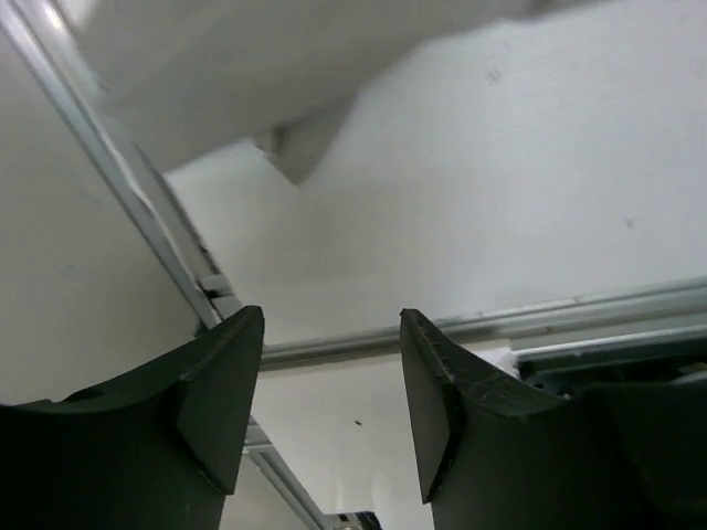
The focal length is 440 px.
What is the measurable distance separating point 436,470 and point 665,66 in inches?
6.99

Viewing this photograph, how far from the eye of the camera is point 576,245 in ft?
0.723

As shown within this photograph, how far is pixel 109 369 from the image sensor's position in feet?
0.819

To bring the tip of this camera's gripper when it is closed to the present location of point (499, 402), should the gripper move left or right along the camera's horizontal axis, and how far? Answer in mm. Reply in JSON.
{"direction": "right", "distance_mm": 30}

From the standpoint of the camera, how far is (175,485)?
0.247ft

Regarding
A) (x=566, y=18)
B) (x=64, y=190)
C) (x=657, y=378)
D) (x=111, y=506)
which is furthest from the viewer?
(x=657, y=378)

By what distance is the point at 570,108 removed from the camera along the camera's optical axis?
0.581 ft

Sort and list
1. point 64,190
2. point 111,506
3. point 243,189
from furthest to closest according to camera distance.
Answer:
point 64,190, point 243,189, point 111,506

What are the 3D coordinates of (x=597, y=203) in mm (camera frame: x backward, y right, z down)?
(-205, 120, -31)

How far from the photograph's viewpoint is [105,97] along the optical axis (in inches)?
7.26

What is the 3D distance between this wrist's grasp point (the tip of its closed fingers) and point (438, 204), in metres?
0.092

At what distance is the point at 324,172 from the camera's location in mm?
202

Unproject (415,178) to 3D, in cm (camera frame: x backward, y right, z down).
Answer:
(-20.1, 3.3, -4.2)

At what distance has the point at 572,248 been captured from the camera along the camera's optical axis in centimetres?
22.2

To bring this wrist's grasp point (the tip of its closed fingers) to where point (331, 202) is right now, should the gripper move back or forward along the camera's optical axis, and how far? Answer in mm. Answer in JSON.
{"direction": "forward", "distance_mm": 63}

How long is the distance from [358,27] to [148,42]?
0.083 meters

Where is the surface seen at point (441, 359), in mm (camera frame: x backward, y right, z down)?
(-95, 21, 20)

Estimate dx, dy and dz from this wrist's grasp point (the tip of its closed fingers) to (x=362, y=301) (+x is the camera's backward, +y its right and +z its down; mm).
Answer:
(-104, 16, 2)

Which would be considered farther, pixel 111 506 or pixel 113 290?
pixel 113 290

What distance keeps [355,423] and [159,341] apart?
152 mm

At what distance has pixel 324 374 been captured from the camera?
290mm

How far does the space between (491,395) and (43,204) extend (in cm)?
23.9

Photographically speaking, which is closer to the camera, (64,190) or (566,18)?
(566,18)

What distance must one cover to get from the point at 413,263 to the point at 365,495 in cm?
27.7

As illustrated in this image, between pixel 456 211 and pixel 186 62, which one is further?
pixel 456 211

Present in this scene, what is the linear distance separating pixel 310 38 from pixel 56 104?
15.5 cm

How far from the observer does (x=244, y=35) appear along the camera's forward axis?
166 millimetres
